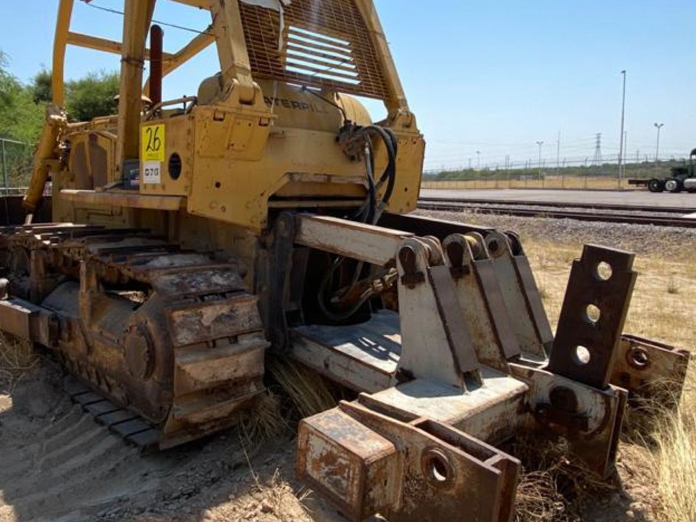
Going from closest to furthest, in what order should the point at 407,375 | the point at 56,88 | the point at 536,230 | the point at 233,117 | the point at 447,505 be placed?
1. the point at 447,505
2. the point at 407,375
3. the point at 233,117
4. the point at 56,88
5. the point at 536,230

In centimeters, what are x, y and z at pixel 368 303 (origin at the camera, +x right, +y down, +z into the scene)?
(13, 29, 422)

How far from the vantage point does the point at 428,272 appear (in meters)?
2.55

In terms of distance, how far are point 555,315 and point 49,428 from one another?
464 cm

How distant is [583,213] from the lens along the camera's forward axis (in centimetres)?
1549

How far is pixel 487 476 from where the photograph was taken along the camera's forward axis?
1738mm

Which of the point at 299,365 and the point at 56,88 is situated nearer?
the point at 299,365

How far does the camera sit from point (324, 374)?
334 centimetres

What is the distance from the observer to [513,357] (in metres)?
2.84

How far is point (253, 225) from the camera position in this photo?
3.46m

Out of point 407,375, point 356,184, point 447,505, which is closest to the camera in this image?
point 447,505

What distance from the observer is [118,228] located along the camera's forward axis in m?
4.47

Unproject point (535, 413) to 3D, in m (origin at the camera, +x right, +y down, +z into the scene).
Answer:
(0.82, 0.67, 2.74)

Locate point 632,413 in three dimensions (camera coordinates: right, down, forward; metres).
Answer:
(1.49, 0.80, 3.32)

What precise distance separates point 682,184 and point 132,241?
34381 mm

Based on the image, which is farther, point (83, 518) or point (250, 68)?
point (250, 68)

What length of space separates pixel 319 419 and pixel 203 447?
1555 mm

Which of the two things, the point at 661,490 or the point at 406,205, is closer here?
the point at 661,490

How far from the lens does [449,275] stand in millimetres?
2631

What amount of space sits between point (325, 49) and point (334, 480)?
9.88 feet

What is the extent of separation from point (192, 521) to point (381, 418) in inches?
44.9

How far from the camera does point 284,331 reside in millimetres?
3616

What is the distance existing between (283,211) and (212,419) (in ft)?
4.17
